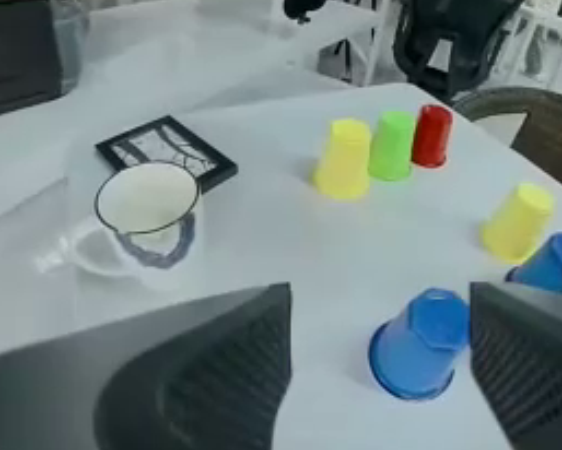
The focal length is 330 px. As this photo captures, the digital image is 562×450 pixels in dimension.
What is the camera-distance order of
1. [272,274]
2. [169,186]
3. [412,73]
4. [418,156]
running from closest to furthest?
[169,186] → [272,274] → [418,156] → [412,73]

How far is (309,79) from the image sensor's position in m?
1.640

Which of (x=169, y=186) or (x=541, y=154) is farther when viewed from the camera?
(x=541, y=154)

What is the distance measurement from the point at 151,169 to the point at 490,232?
35.7 cm

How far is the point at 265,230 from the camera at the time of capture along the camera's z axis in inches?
14.26

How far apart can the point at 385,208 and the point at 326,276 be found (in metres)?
0.121

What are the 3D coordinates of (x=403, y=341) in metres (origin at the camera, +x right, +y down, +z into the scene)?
(0.080, 0.084, 0.223)

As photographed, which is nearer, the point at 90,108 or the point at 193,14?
the point at 90,108

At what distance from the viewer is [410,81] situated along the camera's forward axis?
56.70 inches

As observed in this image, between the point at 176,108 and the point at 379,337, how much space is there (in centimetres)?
48.7

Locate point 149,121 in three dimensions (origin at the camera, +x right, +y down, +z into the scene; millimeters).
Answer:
(-210, -150, 508)

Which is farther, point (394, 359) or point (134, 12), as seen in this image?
point (134, 12)

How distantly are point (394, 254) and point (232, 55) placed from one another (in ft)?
1.935

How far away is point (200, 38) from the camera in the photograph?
0.758 m

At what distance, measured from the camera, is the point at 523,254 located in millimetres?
318

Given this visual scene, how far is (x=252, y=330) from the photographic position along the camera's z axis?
0.093 m

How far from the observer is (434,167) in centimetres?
43.8

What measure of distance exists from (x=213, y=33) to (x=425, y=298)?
83.3 centimetres

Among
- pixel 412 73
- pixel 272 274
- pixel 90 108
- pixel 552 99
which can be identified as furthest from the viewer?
pixel 412 73

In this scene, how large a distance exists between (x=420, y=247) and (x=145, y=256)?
265 mm

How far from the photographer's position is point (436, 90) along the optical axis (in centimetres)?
141.1

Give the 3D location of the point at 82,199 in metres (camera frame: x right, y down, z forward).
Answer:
(-0.221, -0.017, 0.367)

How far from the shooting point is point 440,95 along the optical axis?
4.651ft
